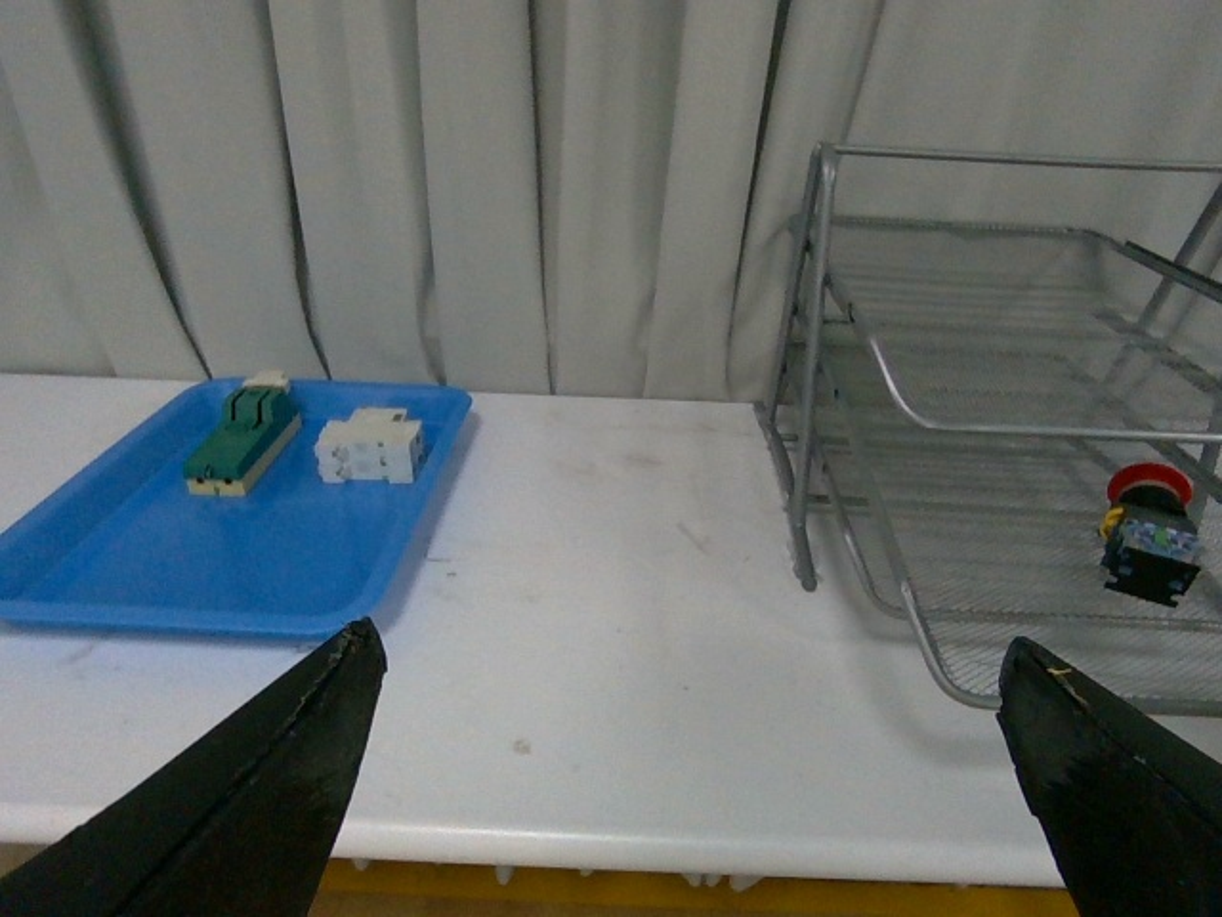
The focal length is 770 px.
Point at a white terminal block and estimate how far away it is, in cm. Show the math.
Pixel: (367, 446)
Edge pixels: (316, 446), (422, 446)
Size in the image = 422 - 316 = 106 px
Real size ~ 8.3 cm
Distance = focal length * real size / size in the image = 770 * 8.3 / 106 = 60.3 cm
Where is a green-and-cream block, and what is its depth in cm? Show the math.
Pixel: (239, 436)
Edge pixels: (219, 421), (272, 463)
Size in the image = sqrt((272 - 219)**2 + (463 - 421)**2) = 68 px
Real size ~ 5.8 cm
Distance = focal length * real size / size in the image = 770 * 5.8 / 68 = 65.7 cm
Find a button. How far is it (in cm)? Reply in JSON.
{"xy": [1150, 478], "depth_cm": 40.6}
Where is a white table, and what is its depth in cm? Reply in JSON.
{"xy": [611, 575], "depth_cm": 52.2}
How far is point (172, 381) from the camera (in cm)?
76.2
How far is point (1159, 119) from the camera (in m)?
0.596
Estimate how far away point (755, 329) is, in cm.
70.2
